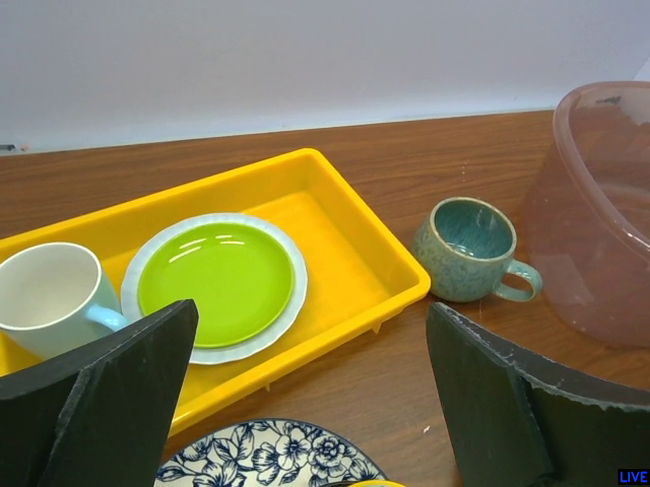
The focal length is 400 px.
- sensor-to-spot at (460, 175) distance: 0.605 m
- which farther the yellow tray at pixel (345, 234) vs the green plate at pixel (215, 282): the yellow tray
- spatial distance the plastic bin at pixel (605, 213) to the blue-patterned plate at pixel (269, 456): 0.344 m
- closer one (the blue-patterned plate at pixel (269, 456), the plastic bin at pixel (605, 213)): the blue-patterned plate
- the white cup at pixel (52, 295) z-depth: 0.340 m
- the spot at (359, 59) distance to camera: 0.609 m
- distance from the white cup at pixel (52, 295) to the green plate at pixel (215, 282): 0.143 m
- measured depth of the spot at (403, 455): 0.349 m
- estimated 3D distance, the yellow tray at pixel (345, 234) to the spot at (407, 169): 0.174 m
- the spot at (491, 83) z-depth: 0.715 m
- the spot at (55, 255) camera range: 0.329 m
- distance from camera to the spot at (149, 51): 0.518 m
